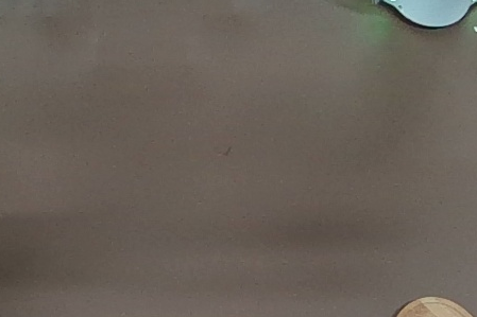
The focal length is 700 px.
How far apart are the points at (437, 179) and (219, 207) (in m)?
0.369
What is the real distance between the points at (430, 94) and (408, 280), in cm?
35.1
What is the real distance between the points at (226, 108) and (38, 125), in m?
0.330
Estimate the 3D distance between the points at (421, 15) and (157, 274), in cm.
67.6
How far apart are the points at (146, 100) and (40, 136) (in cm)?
19.5
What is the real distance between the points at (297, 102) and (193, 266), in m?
0.361
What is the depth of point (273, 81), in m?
1.243
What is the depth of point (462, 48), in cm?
125.6
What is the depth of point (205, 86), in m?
1.237
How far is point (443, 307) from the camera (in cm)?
107.9
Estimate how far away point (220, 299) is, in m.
1.103
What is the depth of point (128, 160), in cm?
118.8
